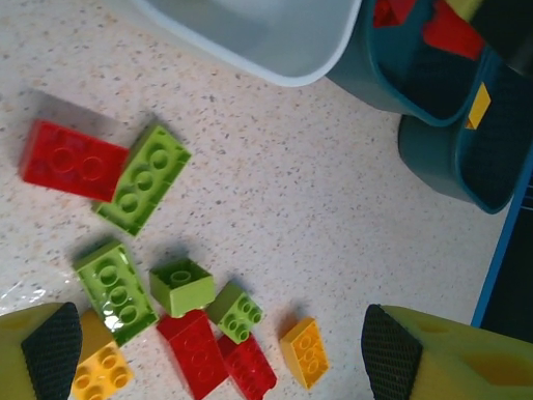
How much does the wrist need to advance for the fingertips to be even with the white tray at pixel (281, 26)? 22.0 cm
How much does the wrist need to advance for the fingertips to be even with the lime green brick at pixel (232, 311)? 15.2 cm
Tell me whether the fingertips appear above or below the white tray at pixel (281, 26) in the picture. below
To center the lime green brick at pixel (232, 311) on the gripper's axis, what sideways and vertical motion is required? 0.9 cm right and 15.0 cm down
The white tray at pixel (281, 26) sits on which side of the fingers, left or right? right
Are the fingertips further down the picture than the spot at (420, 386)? no
